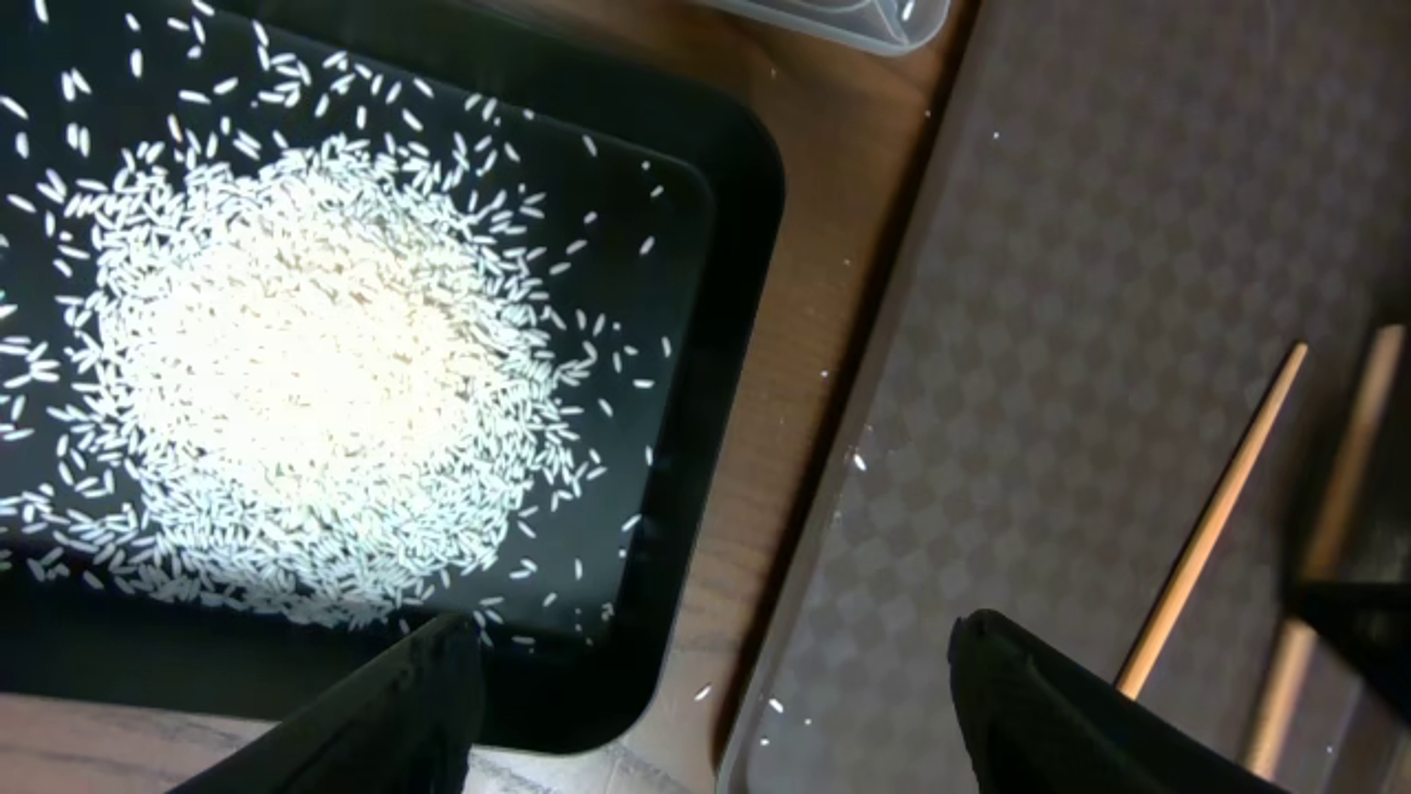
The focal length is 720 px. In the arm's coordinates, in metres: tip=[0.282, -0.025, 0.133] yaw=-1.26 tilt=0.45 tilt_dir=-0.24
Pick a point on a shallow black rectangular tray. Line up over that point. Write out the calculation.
Shallow black rectangular tray: at (706, 243)
Spot straight below the gripper: (600, 468)
Offset right in the picture ≈ 0.034 m
Offset up in the picture ≈ 0.072 m
Picture right, in the arm's axes = (cos(yaw), sin(yaw)) = (cos(-1.26), sin(-1.26)) = (0.306, -0.952)
Picture up, in the arm's axes = (-sin(yaw), cos(yaw)) = (0.952, 0.306)
Move = offset right · picture right + offset up · picture up = 0.034 · (0.306, -0.952) + 0.072 · (0.952, 0.306) = (0.079, -0.010) m
Target = tip + move = (0.282, -0.025) + (0.079, -0.010) = (0.361, -0.035) m
Distance to move = √(0.079² + (-0.010)²) = 0.080 m
Lined up to begin with (within 0.02 m)? 0.080 ≥ 0.02, so no
